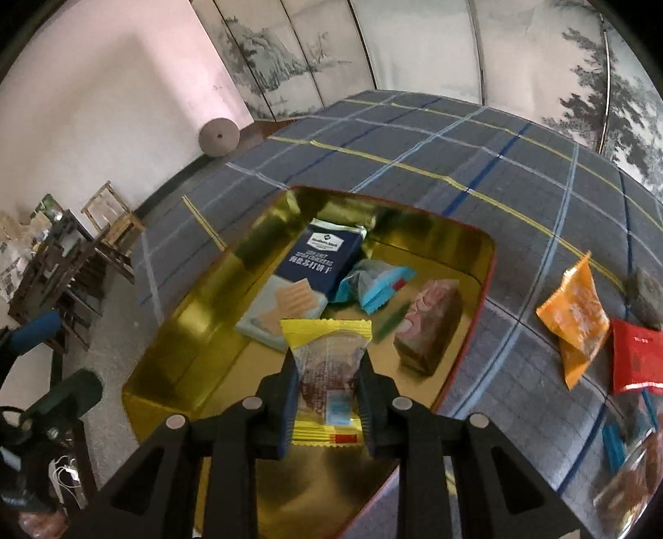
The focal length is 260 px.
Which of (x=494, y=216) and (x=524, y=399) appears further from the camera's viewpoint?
(x=494, y=216)

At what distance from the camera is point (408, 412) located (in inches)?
2.75

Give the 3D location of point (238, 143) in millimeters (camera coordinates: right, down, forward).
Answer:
(-1063, -1480, 2572)

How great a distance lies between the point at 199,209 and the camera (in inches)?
14.47

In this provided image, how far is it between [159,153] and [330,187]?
2.858 m

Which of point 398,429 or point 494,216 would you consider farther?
point 494,216

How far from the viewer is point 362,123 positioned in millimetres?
410

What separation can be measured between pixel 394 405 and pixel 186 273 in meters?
0.281

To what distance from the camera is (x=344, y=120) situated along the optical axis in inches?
17.47

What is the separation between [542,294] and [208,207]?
16.93 inches

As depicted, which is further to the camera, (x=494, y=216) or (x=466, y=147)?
(x=466, y=147)

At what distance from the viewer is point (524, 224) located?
18.8cm

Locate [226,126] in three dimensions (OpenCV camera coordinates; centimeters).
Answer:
(-114.3, -160.8, 235.2)

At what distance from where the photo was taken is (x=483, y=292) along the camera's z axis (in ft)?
0.370

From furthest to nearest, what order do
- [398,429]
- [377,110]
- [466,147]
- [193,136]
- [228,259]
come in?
[193,136]
[377,110]
[466,147]
[228,259]
[398,429]

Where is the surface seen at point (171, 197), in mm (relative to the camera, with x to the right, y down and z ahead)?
(-1736, -813, 2323)

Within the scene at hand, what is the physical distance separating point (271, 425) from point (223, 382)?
0.421 feet

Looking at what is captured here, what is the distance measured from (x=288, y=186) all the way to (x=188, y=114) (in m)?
2.831

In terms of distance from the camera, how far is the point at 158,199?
2.354 m

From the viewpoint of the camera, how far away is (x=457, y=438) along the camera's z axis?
6.0cm

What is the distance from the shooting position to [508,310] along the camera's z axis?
149 mm

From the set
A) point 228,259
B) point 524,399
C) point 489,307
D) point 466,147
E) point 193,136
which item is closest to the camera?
point 524,399

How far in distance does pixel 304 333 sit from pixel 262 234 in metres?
0.129
